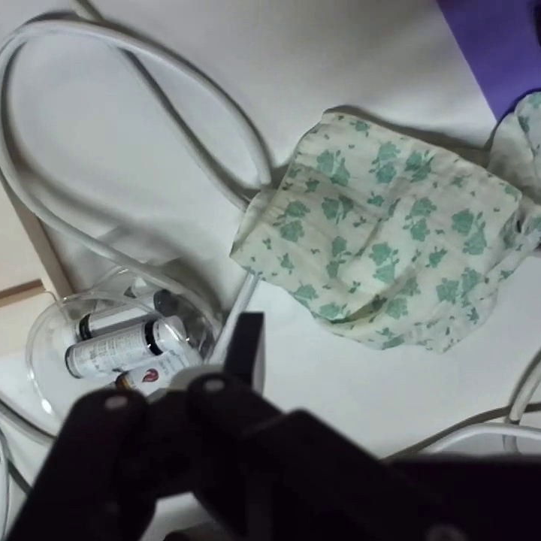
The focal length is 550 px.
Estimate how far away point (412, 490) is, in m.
0.077
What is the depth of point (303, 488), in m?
0.084
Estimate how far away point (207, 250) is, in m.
0.402
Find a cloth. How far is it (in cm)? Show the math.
Position in the image: (385, 233)
Edges: (325, 111), (523, 260)
Span in pixels = sqrt((523 - 325)^2 + (260 - 111)^2) = 248 px
Physical span ≈ 15.9 cm
Distance = focal length * physical span / span in pixels = 550 * 15.9 / 248 = 35.3 cm
